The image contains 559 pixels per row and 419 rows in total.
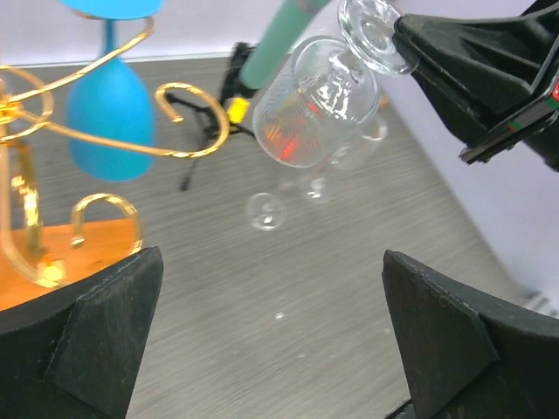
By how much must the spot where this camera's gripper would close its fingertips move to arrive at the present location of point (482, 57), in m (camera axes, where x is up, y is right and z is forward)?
(0.107, 0.122, 0.069)

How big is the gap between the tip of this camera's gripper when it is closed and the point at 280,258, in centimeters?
45.0

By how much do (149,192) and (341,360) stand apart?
1.240ft

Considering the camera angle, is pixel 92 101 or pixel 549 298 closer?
pixel 92 101

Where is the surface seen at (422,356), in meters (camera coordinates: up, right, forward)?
(-0.043, 0.042, 0.110)

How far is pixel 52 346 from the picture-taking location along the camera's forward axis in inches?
3.02

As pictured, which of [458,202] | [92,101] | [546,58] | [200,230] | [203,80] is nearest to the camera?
[546,58]

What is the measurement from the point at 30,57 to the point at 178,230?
14.71 inches

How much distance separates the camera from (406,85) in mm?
894

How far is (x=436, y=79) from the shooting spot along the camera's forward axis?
222 millimetres

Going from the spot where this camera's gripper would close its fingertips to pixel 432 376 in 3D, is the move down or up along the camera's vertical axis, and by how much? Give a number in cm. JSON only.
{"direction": "down", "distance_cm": 2.7}

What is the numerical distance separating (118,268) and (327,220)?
56.8cm

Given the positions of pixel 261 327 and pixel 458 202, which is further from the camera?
pixel 458 202

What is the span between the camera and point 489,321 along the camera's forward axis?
0.08 meters

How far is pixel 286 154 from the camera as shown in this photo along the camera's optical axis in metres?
0.28

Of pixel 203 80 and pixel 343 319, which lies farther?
pixel 203 80

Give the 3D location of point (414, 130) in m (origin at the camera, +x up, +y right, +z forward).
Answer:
(0.188, 0.321, 0.896)

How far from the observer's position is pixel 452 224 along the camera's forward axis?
0.79m

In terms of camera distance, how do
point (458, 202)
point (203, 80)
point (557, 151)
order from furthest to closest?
point (458, 202)
point (203, 80)
point (557, 151)

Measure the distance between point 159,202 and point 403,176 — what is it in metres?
0.51

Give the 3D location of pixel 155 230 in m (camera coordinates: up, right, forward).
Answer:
(-0.031, -0.178, 0.541)

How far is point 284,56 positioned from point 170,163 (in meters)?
0.28

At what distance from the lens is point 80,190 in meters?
0.53

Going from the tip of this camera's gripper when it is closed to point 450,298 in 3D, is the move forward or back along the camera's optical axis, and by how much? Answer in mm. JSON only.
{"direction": "back", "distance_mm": 55}

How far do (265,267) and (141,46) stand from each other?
1.517 feet

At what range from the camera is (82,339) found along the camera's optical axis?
3.48 inches

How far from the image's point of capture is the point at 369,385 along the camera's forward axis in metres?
0.55
